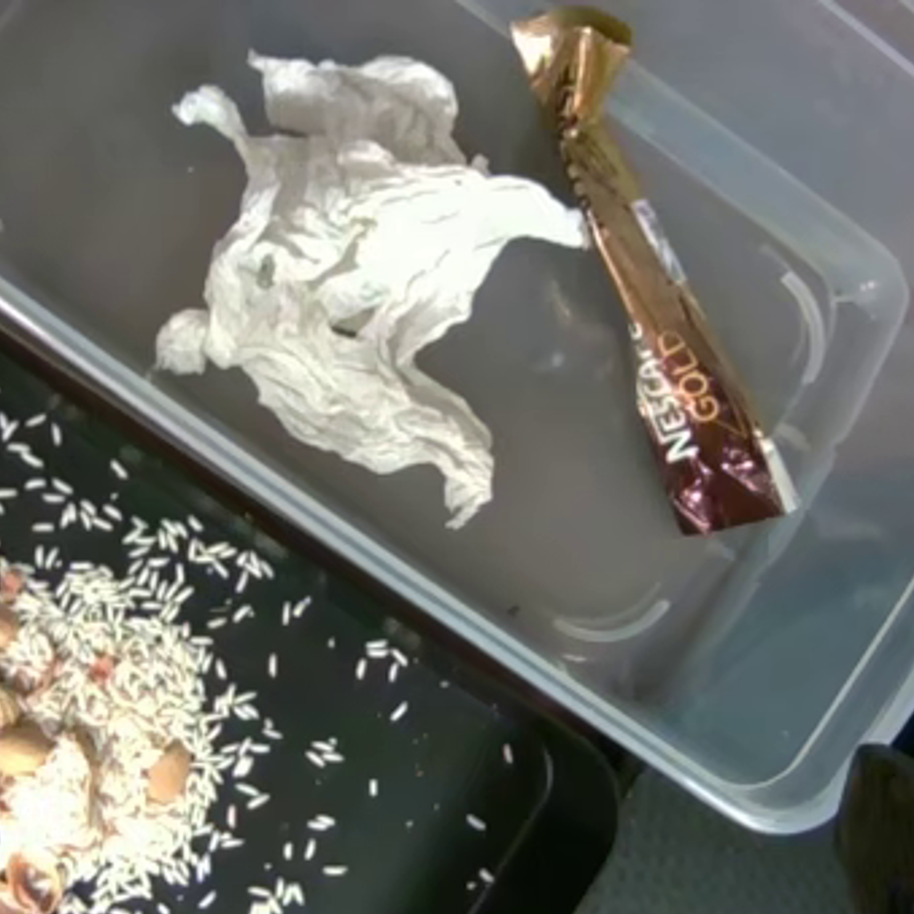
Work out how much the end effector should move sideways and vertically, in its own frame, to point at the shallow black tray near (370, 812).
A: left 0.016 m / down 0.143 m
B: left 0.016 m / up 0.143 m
A
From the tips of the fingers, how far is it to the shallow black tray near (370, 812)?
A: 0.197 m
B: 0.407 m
A
